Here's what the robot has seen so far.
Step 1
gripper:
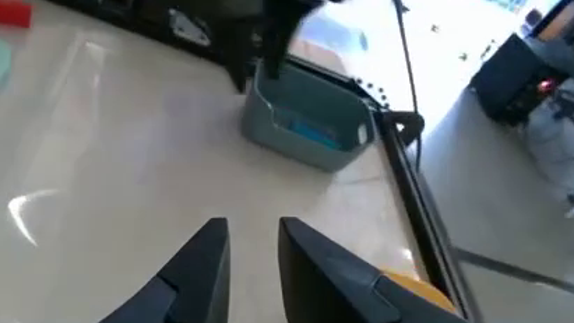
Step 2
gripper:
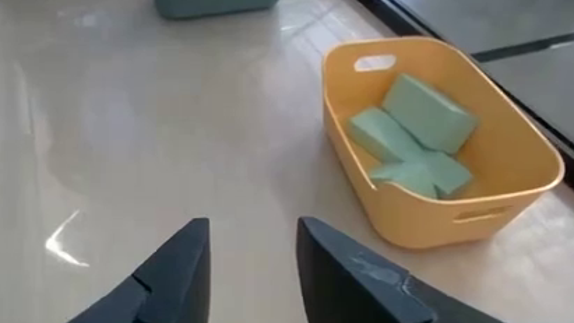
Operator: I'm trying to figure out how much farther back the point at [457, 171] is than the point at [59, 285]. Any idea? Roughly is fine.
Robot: approximately 7 cm
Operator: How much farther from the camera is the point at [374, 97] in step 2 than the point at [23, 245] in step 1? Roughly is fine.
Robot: 6 cm
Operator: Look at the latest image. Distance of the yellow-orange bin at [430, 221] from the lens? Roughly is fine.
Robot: approximately 26 cm
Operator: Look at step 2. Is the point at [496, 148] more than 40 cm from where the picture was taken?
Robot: no
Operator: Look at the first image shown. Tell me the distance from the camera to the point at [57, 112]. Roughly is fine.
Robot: approximately 41 cm
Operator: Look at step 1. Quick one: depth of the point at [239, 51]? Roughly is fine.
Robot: approximately 35 cm
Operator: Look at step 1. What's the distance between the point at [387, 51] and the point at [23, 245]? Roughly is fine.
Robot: approximately 331 cm
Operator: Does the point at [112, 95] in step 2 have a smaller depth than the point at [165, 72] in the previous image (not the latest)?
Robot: yes
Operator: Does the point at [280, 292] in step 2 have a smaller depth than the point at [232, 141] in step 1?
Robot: yes
